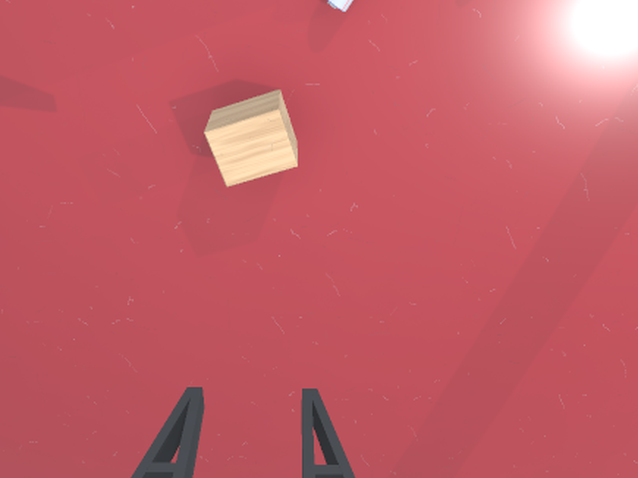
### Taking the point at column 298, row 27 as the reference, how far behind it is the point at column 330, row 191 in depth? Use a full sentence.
The extra depth of the point at column 330, row 191 over the point at column 298, row 27 is 4.8cm.

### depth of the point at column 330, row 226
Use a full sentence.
The distance from the camera to the point at column 330, row 226 is 34.8cm.

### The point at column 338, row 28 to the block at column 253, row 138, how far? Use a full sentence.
The point at column 338, row 28 and the block at column 253, row 138 are 7.2cm apart.

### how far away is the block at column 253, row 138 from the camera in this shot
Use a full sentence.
The range from the camera to the block at column 253, row 138 is 27.8cm.

